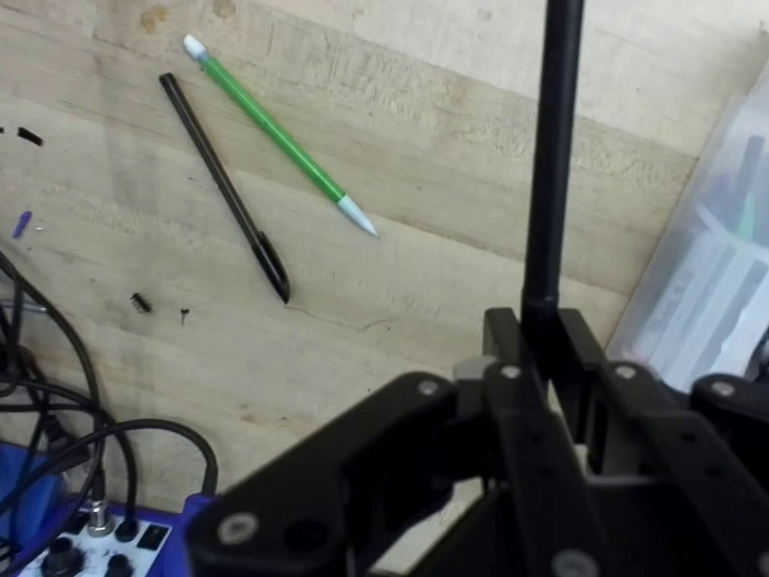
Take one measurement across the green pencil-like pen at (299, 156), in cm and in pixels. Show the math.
True size ≈ 14.8 cm
Edge pixels: (185, 38), (377, 237)
Apparent size = √((377 - 185)² + (237 - 38)²) = 277 px
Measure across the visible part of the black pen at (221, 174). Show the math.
True size ≈ 14.4 cm
Edge pixels: (166, 73), (289, 296)
Apparent size = √((289 - 166)² + (296 - 73)²) = 255 px
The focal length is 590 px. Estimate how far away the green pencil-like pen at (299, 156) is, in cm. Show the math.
Depth = focal length × true size / apparent size = 590 × 14.8 / 277 = 31.5 cm
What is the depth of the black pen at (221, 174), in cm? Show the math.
Depth = focal length × true size / apparent size = 590 × 14.4 / 255 = 33.3 cm
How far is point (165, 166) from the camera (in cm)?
35.0
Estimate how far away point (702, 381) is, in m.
0.12
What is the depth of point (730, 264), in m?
0.26
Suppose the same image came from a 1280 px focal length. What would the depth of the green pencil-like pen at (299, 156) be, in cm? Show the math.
Depth = focal length × true size / apparent size = 1280 × 14.8 / 277 = 68.4 cm
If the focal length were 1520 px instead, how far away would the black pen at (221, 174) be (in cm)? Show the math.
Depth = focal length × true size / apparent size = 1520 × 14.4 / 255 = 85.8 cm
